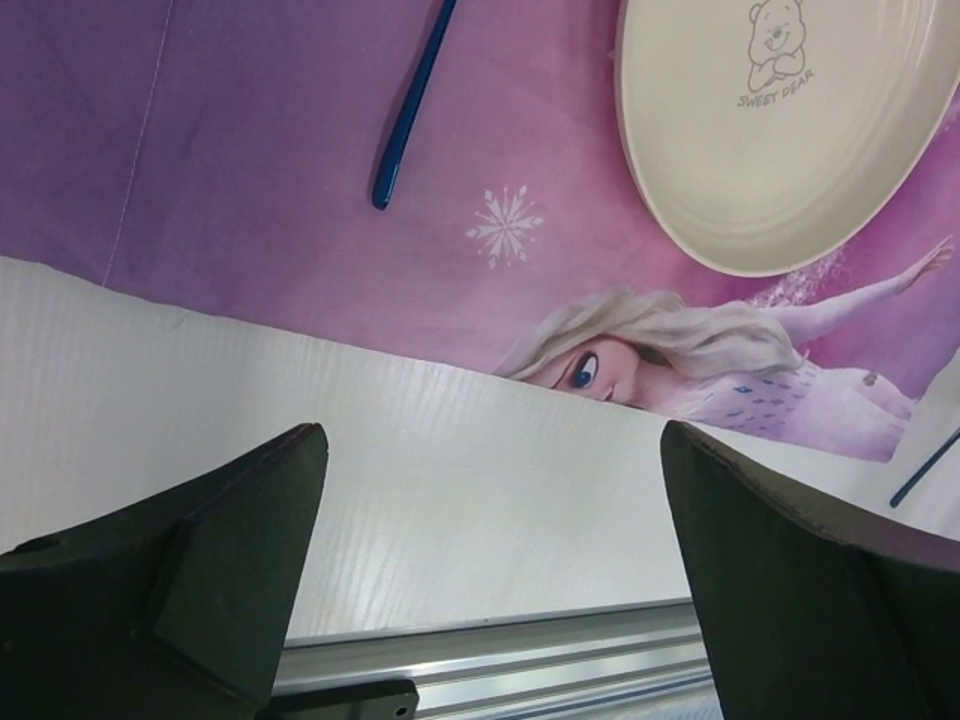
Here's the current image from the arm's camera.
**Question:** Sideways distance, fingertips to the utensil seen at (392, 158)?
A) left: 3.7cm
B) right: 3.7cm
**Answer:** A

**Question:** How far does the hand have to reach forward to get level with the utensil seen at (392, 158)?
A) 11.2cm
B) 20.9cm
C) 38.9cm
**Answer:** A

